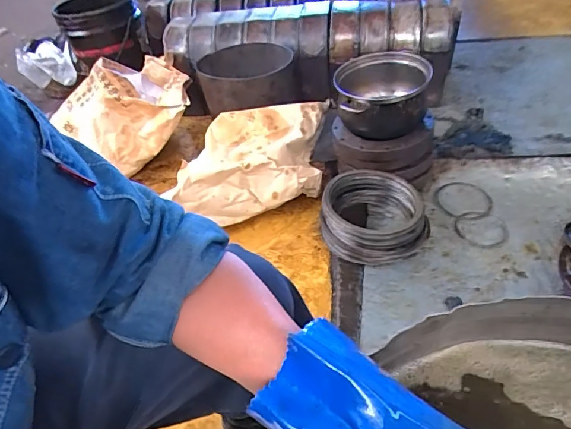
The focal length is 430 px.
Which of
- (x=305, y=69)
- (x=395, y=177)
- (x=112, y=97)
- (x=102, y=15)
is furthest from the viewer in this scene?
(x=102, y=15)

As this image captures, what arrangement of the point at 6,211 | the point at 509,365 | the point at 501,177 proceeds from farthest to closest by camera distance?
the point at 501,177 → the point at 509,365 → the point at 6,211

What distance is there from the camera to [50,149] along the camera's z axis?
24.8 centimetres

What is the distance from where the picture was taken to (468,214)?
3.287ft

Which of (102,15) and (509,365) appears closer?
(509,365)

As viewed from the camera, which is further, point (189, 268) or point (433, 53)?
point (433, 53)

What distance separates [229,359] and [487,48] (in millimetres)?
1805

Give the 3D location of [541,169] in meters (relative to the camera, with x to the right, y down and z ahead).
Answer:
(0.642, -0.112, 1.076)

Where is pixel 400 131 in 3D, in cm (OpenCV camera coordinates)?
(26.6, -19.1, 98.8)

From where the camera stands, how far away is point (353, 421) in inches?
10.52

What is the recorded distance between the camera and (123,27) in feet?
5.203

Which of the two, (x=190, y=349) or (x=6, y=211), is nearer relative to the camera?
(x=6, y=211)

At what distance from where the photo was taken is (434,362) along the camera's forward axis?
47.3 centimetres

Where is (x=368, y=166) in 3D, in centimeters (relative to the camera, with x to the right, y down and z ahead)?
(19.5, -11.2, 100.4)

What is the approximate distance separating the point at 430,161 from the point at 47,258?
945 millimetres

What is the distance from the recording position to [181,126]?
1493 millimetres

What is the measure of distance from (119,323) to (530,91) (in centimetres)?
152.5

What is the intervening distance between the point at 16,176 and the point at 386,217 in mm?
876

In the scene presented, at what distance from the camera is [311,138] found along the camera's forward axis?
3.765ft

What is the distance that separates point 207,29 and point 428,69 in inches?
34.69

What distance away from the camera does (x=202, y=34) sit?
153.8cm

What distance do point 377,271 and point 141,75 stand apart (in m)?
0.982

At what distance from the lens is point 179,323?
32.2 cm
